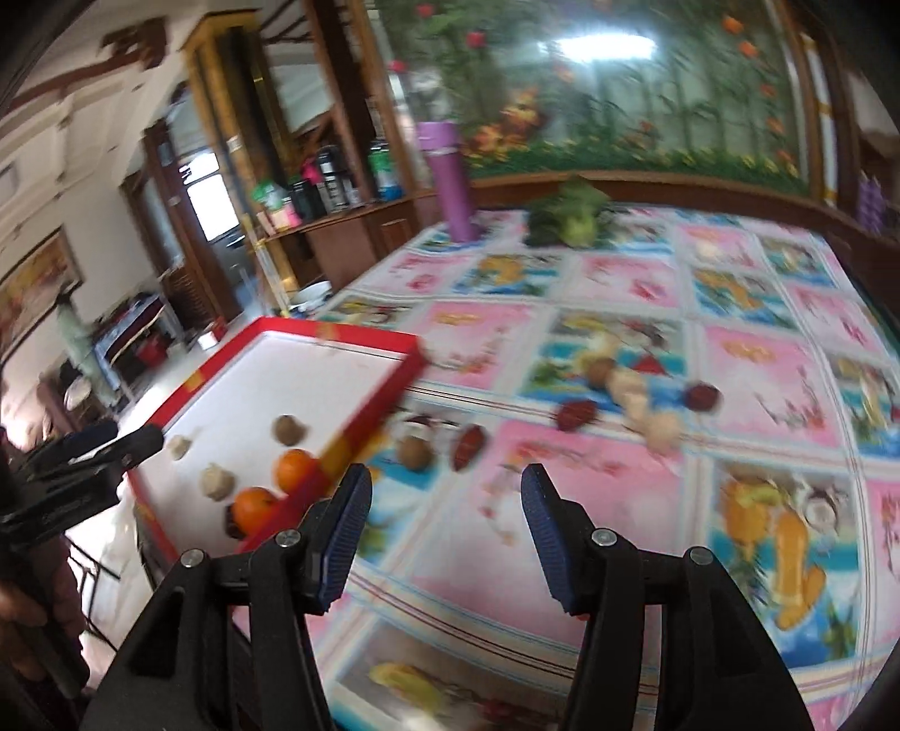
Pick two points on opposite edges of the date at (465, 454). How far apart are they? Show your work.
Actual size ≈ 3.3 cm
Edge pixels: (457, 471), (480, 425)
Apparent size = √((480 − 457)² + (471 − 425)²) = 51 px
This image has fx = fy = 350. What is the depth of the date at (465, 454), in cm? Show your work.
Depth = focal length × actual size ÷ apparent size = 350 × 3.3 ÷ 51 = 22.6 cm
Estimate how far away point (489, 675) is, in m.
0.109
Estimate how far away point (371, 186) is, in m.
1.452
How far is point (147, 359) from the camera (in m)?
2.864
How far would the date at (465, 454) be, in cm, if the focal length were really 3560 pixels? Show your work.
Depth = focal length × actual size ÷ apparent size = 3560 × 3.3 ÷ 51 = 230.4 cm
